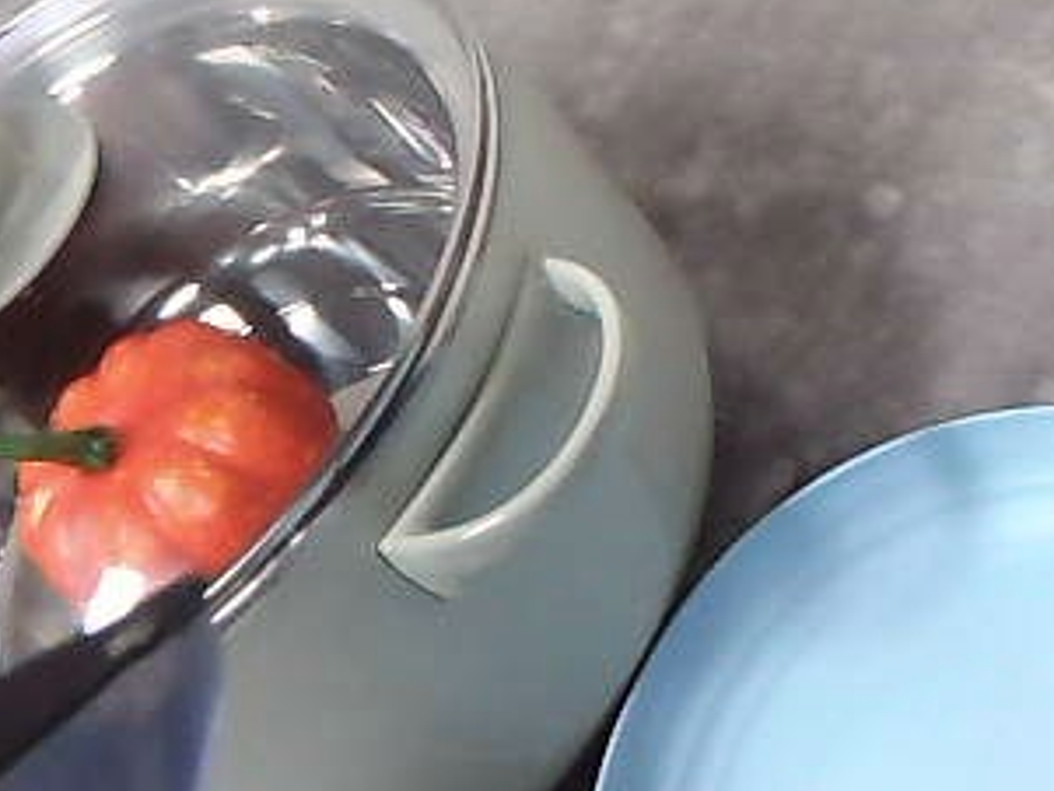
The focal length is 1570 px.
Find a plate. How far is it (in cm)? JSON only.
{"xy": [1010, 778], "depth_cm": 35.3}
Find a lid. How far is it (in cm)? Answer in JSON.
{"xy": [292, 162], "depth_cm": 45.6}
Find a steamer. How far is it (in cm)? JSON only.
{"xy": [488, 673], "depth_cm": 34.0}
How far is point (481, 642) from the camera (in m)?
0.335
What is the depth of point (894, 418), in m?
0.419
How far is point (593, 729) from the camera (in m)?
0.375
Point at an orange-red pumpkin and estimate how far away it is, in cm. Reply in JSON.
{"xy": [176, 449], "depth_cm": 37.6}
